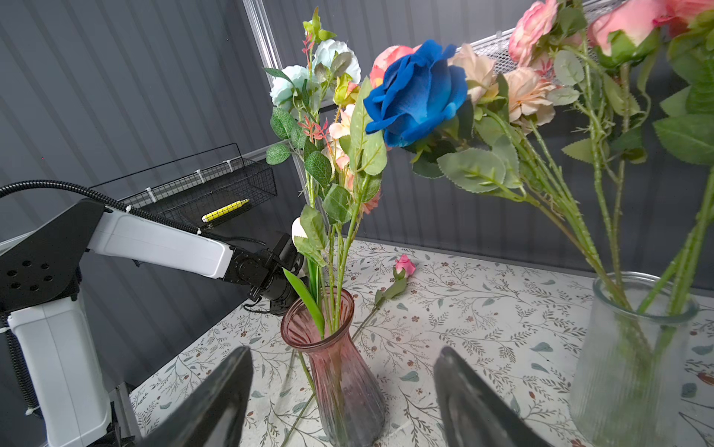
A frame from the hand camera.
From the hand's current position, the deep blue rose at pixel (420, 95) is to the right.
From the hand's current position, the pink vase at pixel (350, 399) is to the right.
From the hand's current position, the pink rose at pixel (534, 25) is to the right.
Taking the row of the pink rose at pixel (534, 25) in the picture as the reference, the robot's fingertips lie below it.
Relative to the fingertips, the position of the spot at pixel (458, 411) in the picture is lower.
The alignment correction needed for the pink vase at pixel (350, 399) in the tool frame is 1.2 cm to the right and 26.7 cm down.
